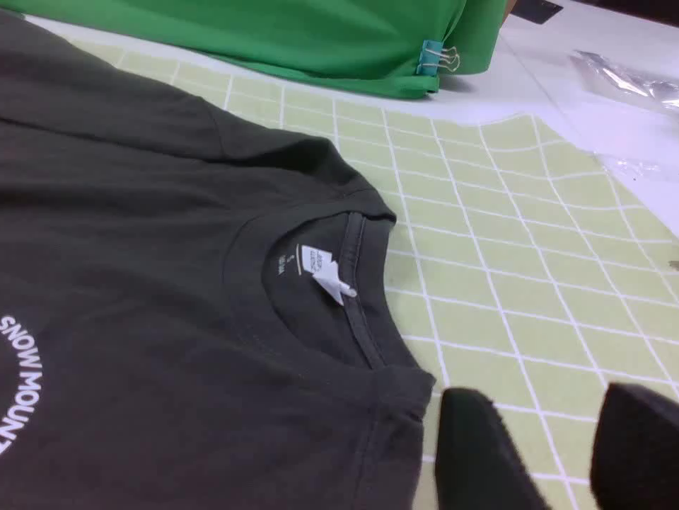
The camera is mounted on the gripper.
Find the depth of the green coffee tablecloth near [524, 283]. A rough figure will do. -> Approx. 17 in.
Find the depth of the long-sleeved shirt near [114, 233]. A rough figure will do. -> Approx. 14 in.
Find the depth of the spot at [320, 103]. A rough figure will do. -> Approx. 23 in.
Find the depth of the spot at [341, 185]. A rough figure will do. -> Approx. 17 in.
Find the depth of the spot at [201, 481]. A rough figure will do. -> Approx. 10 in.
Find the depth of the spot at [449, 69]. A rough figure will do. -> Approx. 26 in.
